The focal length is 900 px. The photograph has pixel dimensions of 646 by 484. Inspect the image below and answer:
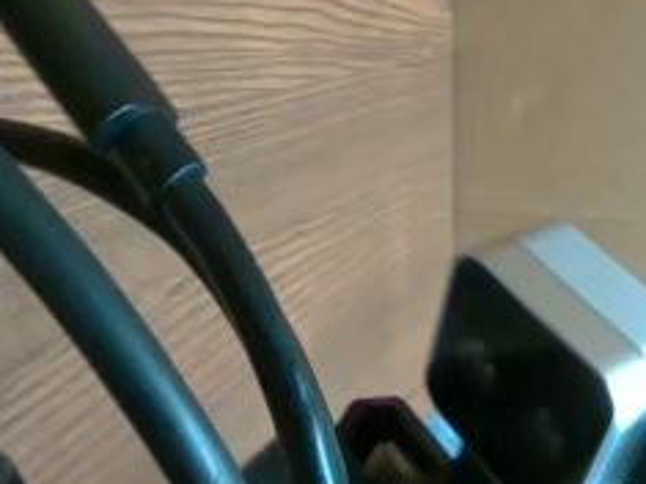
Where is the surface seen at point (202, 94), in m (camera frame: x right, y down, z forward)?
(-0.067, -0.082, 0.500)

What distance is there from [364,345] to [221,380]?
0.214 m

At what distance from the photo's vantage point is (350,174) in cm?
68.0

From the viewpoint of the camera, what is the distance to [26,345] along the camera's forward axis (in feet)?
1.293

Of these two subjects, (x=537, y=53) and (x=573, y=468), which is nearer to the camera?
(x=573, y=468)

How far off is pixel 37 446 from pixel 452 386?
28.9 cm

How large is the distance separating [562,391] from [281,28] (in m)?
0.463

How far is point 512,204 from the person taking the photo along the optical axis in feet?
2.923

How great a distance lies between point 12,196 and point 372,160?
65.3 cm

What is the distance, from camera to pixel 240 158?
54.1cm

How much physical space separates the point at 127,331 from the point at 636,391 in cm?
9.3

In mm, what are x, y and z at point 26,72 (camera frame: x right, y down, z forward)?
(-125, -72, 382)

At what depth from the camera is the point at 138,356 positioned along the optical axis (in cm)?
6.8

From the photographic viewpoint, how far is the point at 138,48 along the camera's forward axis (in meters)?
0.447

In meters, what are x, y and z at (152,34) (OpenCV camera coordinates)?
(-0.086, -0.105, 0.456)

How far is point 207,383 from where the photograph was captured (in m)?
0.523

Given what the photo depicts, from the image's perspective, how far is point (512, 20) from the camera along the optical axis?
84.3cm

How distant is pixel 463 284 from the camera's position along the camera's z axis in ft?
0.527

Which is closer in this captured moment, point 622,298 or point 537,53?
point 622,298

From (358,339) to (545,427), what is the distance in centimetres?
57.1
